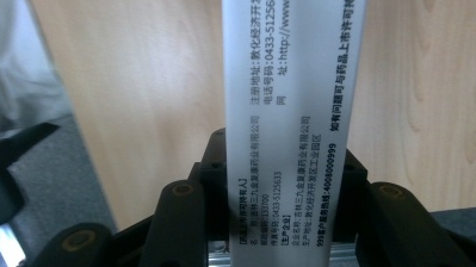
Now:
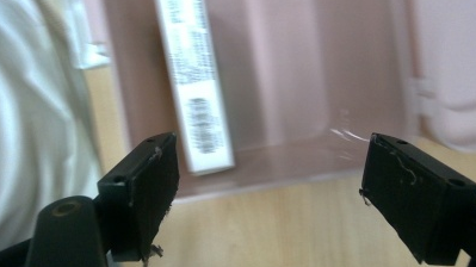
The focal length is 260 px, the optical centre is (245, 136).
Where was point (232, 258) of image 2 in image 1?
[187, 91]
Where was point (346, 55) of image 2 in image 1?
out of view
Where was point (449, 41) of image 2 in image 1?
out of view
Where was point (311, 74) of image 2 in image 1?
out of view
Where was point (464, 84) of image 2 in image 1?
out of view
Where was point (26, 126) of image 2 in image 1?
out of view
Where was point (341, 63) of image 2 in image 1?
out of view
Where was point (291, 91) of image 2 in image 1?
out of view
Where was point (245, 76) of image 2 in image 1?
out of view
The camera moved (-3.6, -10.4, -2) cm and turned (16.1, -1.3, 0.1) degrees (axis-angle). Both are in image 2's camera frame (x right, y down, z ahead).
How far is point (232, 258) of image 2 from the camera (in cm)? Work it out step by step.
Match in image 1: (187, 91)
Lens distortion: small
Corrected for the turn = (187, 91) rotated by (-16.1, 1.3, -0.1) degrees = (194, 165)
Parallax in y = 165 - 258 = -93 px
Pixels from centre = 165 - 136 = 29 px
Depth = (focal length × move down - pixels from centre × move ahead) / parallax = (260 × (-10.4) - 29 × (-2)) / (-93) = (-2704 - (-58)) / (-93) = -2646 / (-93) = 28.5 cm
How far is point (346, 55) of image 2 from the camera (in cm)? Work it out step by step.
Match in image 1: out of view, so can't triangulate
Depth ≈ 25.6 cm
